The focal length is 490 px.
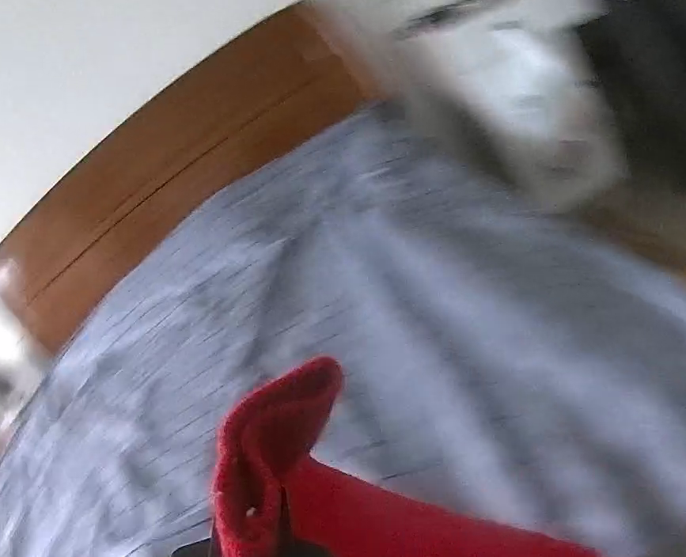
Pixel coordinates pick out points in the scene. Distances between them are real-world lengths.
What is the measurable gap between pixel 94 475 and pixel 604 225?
1518 mm

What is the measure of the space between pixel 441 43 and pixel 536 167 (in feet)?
1.533

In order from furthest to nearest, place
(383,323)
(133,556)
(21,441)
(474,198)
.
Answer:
(21,441) > (474,198) > (383,323) > (133,556)

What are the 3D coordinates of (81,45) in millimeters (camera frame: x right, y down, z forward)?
(-881, -908, 1453)

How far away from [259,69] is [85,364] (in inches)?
43.93

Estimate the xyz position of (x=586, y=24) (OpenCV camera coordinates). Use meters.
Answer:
(0.803, -0.835, 1.262)

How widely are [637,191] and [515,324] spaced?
1355 millimetres

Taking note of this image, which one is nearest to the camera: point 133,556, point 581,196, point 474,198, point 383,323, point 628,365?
point 628,365

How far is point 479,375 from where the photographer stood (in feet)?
1.355

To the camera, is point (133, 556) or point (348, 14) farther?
point (348, 14)

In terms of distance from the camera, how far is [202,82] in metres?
1.532

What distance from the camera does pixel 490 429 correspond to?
1.168 feet

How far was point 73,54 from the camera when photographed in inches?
57.48

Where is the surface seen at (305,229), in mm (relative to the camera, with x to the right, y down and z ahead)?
(-86, -118, 1157)

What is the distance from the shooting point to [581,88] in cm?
127.8

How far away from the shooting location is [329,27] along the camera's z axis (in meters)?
1.515

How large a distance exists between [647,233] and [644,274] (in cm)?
105.9

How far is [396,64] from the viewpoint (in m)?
1.666

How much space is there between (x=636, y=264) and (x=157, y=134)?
5.068ft

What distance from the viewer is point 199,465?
0.547 m

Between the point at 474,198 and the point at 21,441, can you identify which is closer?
the point at 474,198

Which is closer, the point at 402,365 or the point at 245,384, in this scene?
the point at 402,365

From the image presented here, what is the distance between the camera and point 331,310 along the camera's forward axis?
2.348 feet
